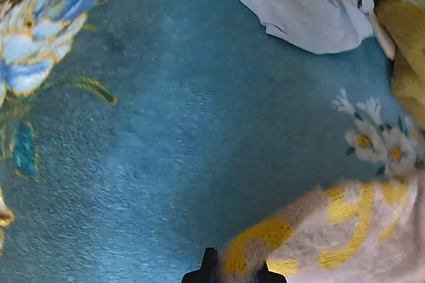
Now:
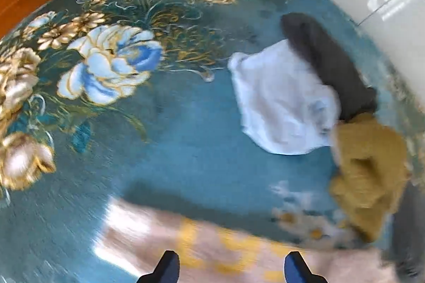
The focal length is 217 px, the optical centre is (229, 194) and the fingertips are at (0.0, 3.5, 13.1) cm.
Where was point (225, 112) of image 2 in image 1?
[223, 14]
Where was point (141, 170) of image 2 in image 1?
[126, 151]
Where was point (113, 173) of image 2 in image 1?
[83, 178]
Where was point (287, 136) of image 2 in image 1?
[328, 28]
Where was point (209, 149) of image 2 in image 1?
[223, 72]
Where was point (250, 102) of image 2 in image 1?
out of view
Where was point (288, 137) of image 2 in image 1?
[329, 29]
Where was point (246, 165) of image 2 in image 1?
[291, 79]
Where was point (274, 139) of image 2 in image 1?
[313, 34]
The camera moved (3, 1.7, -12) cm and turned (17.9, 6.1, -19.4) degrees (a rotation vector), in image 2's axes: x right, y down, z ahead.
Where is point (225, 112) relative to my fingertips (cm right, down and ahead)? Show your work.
In image 1: (223, 14)
Lens distortion: too large to triangulate
Estimated depth ≈ 31.1 cm
Right of the camera ≈ -0.7 cm
Down from the camera ≈ -12.4 cm
From the fingertips = (right, down, depth) − fingertips = (-0.7, -12.4, 31.1) − (0.0, 3.5, 13.1) = (-0.7, -15.9, 18.0) cm
Between the fingers? no
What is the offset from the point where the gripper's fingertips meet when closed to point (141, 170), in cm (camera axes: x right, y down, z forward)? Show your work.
In image 1: (126, 151)
Lens distortion: significant, but it mostly cancels in the depth
With the camera's turn undone = (126, 151) rotated by (-17.9, -6.1, 19.4) degrees = (110, 181)
Disparity in x = 110 − 141 = -31 px
Pixels from centre = 110 − 229 = -119 px
Depth = (focal length × move right − pixels from centre × move ahead) ÷ disparity = (217 × 3 − (-119) × (-12)) ÷ (-31) = (651 − 1428) ÷ (-31) = -777 ÷ (-31) = 25.1 cm
Right of the camera ≈ -10.9 cm
Down from the camera ≈ -2.9 cm
From the fingertips = (right, down, depth) − fingertips = (-10.9, -2.9, 25.1) − (0.0, 3.5, 13.1) = (-10.9, -6.4, 12.0) cm
Between the fingers? no
